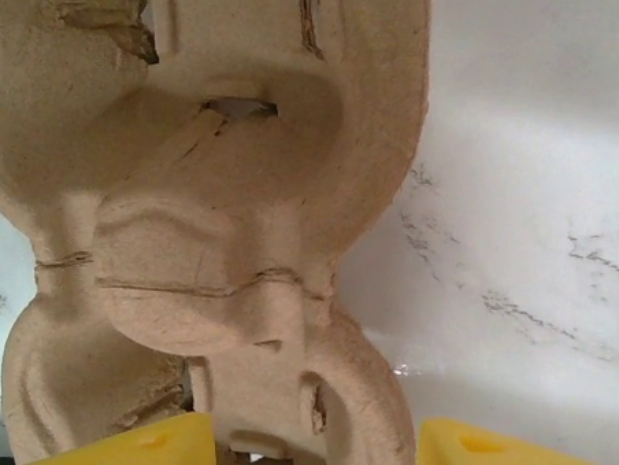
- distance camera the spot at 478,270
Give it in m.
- 0.160 m
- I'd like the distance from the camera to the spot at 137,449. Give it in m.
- 0.077 m
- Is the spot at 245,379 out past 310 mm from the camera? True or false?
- false
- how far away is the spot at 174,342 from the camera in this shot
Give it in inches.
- 4.7 in
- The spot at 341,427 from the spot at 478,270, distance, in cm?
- 6.5 cm
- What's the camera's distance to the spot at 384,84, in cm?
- 10.0 cm
